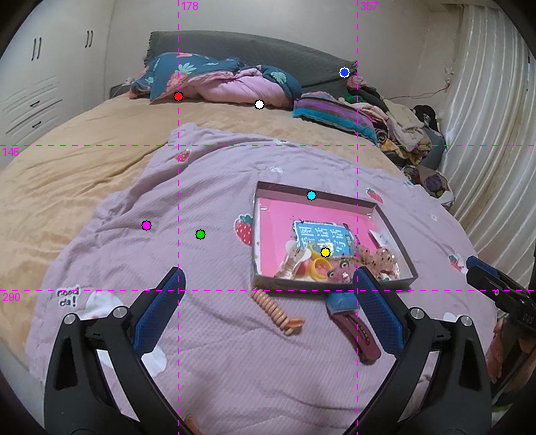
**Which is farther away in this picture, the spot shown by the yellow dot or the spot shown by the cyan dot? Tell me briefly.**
The spot shown by the cyan dot is further away.

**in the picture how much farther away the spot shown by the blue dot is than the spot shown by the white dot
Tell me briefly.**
16.5 in farther.

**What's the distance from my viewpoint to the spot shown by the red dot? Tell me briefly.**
Estimated at 40.9 in.

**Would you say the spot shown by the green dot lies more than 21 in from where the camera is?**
No

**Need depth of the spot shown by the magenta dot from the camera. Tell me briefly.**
12.1 in, roughly.

